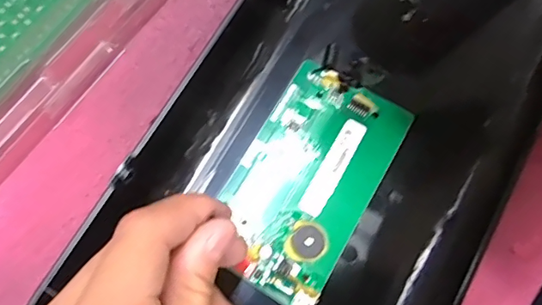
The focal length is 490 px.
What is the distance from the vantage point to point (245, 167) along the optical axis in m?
0.23

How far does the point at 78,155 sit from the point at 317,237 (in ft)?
0.41

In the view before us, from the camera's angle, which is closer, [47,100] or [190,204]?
[190,204]

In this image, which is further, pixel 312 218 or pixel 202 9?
pixel 202 9

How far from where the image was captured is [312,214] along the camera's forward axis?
0.23 metres

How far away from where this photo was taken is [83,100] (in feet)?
0.81

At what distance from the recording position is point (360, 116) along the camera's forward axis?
0.788 feet

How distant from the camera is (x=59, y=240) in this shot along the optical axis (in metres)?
0.22

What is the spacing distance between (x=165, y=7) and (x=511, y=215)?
20.3cm

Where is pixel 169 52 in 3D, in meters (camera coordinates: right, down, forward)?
(-0.054, -0.053, 0.257)

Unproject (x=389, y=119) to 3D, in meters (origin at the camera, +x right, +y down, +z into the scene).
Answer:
(0.057, -0.016, 0.242)

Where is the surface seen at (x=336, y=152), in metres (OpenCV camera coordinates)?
(0.031, 0.000, 0.236)

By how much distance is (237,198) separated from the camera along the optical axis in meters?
0.23

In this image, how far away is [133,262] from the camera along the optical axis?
5.35 inches

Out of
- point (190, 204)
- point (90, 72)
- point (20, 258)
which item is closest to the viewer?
point (190, 204)

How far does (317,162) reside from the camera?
235mm

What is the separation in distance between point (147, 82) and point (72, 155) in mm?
53

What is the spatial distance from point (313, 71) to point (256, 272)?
3.97 inches

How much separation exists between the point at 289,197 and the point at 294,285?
0.04m

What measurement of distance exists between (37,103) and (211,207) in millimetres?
124

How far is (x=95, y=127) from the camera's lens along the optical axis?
0.24 metres

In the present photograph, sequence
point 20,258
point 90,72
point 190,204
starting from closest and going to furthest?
1. point 190,204
2. point 20,258
3. point 90,72

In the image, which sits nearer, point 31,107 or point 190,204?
point 190,204
